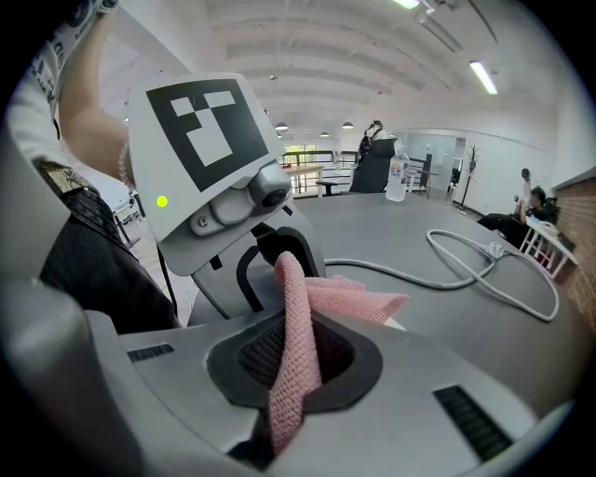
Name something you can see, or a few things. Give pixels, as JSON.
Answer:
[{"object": "cloth", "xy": [293, 345]}]

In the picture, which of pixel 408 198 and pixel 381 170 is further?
pixel 381 170

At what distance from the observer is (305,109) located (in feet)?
12.796

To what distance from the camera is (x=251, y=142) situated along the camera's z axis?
70 mm

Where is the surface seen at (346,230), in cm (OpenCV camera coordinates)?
(10.3, -1.4, 30.0)

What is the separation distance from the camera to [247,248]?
0.098 m

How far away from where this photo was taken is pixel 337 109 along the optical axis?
151.41 inches

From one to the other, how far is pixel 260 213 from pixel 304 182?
3.679 meters

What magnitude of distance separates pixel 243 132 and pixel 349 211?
379 mm

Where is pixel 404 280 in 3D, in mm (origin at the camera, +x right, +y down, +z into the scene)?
(148, 62, 168)

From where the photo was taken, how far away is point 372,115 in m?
3.761

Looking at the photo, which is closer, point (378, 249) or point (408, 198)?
point (378, 249)

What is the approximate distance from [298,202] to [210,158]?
0.443m

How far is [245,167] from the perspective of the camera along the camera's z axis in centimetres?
7.0

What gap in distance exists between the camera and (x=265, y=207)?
9.8 centimetres

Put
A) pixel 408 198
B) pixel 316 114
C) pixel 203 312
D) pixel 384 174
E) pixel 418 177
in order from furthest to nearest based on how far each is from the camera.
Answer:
pixel 316 114 → pixel 418 177 → pixel 384 174 → pixel 408 198 → pixel 203 312

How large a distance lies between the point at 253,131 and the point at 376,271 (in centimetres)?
21.7

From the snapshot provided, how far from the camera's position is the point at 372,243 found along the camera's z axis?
251 mm
